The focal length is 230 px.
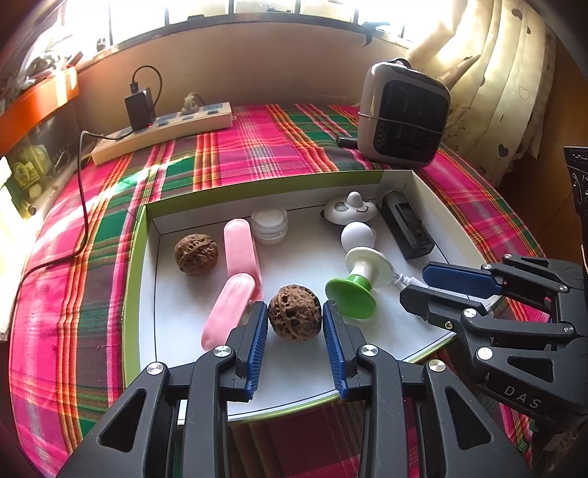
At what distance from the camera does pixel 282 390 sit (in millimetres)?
107

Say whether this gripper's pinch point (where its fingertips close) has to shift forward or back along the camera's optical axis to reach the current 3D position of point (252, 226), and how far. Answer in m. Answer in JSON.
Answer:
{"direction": "forward", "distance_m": 0.028}

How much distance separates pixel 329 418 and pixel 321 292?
81 millimetres

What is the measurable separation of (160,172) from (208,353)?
236 millimetres

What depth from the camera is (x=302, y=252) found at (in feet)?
0.540

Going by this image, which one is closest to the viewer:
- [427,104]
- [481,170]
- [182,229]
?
[182,229]

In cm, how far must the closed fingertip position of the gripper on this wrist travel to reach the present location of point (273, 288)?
2.2

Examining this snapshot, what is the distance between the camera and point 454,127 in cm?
49.9

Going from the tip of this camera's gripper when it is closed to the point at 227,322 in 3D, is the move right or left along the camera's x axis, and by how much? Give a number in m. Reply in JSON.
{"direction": "left", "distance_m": 0.033}

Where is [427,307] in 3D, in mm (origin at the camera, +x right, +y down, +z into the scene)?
(75, 32, 109)

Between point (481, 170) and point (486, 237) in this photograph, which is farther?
point (481, 170)

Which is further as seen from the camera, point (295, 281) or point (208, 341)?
point (295, 281)

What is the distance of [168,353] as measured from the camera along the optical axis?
0.111 meters

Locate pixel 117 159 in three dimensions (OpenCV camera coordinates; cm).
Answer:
(-28.2, -14.4, 25.8)

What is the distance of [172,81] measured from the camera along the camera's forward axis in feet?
1.073

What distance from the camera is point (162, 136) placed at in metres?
0.274

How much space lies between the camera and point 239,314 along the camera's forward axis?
109mm

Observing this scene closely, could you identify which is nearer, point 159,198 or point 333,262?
point 333,262

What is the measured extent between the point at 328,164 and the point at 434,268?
16.9 cm

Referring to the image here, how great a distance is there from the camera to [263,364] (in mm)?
115

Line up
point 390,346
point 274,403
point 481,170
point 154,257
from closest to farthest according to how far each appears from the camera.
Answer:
point 274,403, point 390,346, point 154,257, point 481,170

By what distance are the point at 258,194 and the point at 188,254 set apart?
7.1 cm

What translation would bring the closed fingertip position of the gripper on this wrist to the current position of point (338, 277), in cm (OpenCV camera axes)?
(3.1, -1.6, 2.3)

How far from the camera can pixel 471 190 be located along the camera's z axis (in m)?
0.263

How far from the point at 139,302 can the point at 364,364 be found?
0.122 metres

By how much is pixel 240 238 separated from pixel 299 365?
0.084 metres

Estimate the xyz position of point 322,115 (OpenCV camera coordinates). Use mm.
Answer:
(52, -252, 369)
